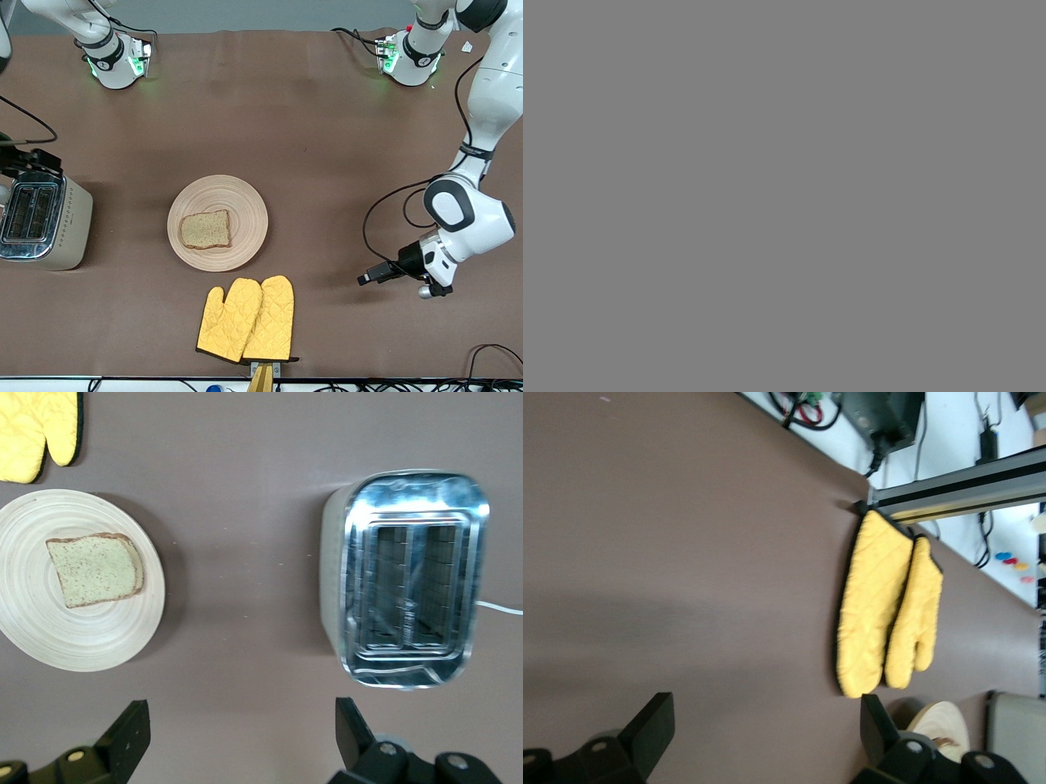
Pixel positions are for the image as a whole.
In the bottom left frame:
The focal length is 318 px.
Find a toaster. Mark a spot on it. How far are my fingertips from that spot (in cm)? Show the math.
Where the fingertips would meet: pixel (243, 704), depth ≈ 16.4 cm
Toaster: pixel (409, 580), depth ≈ 34.5 cm
Forward = object depth - fingertip depth = 34.5 - 16.4 = 18.1 cm
Right of the fingertips ≈ 17.0 cm
Down from the fingertips ≈ -7.0 cm
Straight-line distance = √(forward² + right² + down²) = √(18.1² + 17.0² + (-7.0)²) = 25.8 cm
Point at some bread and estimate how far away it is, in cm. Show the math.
Pixel: (93, 569)
Edges: (91, 534), (103, 602)
Span in pixels = √((103 - 91)² + (602 - 534)²) = 69 px
True span ≈ 11.1 cm
Distance from the camera = focal length × true span / span in pixels = 318 × 11.1 / 69 = 51.2 cm
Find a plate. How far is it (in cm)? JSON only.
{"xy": [49, 629], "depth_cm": 55.3}
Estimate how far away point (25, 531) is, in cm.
50.6
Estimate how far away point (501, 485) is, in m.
0.49
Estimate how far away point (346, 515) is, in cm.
33.3
